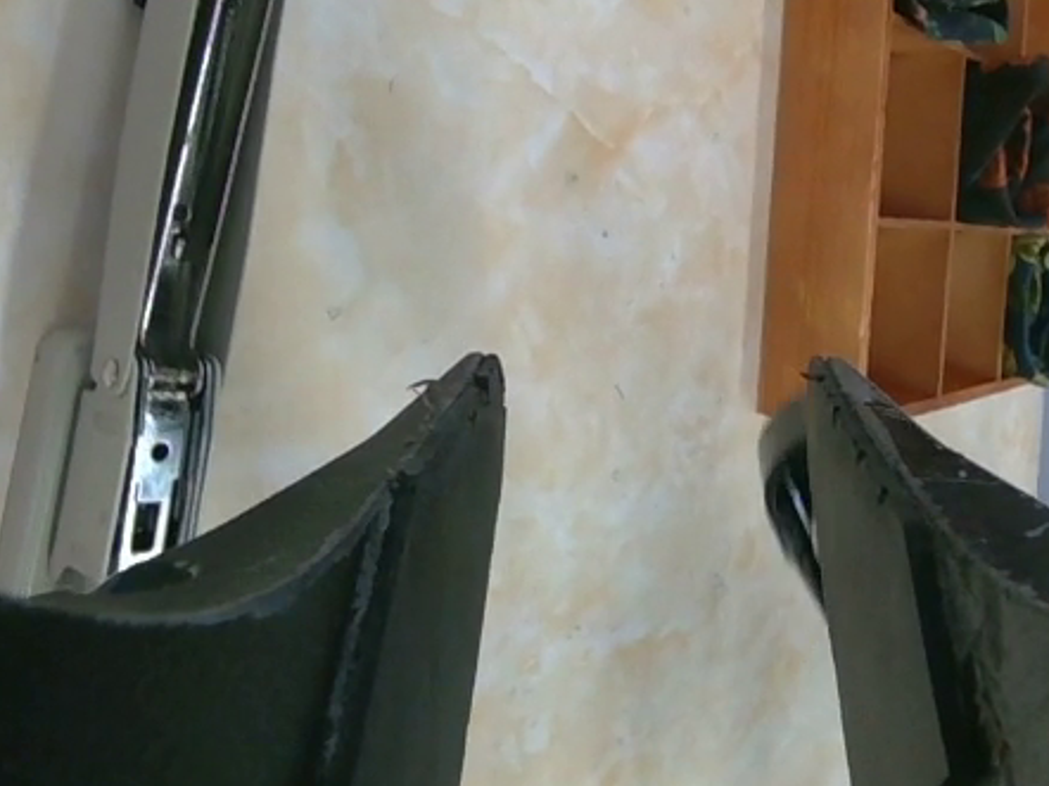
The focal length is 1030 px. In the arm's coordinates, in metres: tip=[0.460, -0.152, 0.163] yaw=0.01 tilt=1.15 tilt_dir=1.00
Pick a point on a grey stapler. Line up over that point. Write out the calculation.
Grey stapler: pixel (124, 378)
Going straight down, the gripper lands at: (236, 335)
Error right in the picture ~ -0.024 m
Error up in the picture ~ -0.007 m
Picture right, in the arm's axes = (cos(yaw), sin(yaw)) = (cos(0.01), sin(0.01)) = (1.000, 0.010)
Picture up, in the arm's axes = (-sin(yaw), cos(yaw)) = (-0.010, 1.000)
Move = error right * picture right + error up * picture up = -0.024 * (1.000, 0.010) + (-0.007) * (-0.010, 1.000) = (-0.024, -0.007) m
Goal = tip + move = (0.460, -0.152) + (-0.024, -0.007) = (0.436, -0.159) m
Length of the move = sqrt((-0.024)**2 + (-0.007)**2) = 0.025 m
Lined up before the move (within 0.02 m)? 0.025 >= 0.02, so no
